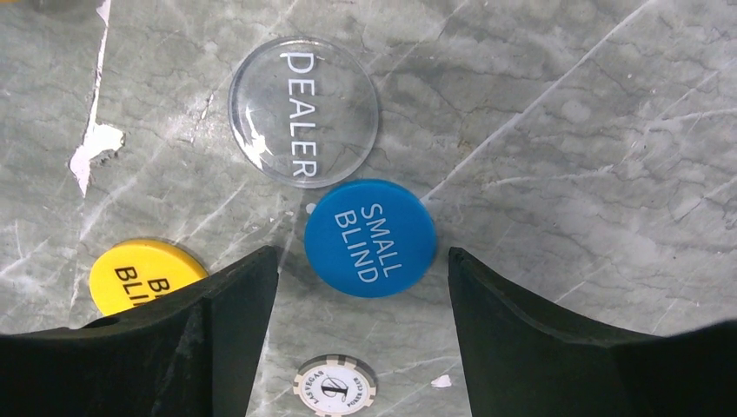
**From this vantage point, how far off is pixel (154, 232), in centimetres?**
Somewhere near 15.0 centimetres.

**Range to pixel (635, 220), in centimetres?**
14.5 centimetres.

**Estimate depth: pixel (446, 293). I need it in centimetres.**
16.0 centimetres from the camera.

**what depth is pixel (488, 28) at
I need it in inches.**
It's 4.7 inches away.

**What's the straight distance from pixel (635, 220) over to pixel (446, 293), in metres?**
It comes to 0.079 metres.

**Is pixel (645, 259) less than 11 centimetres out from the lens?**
Nope.

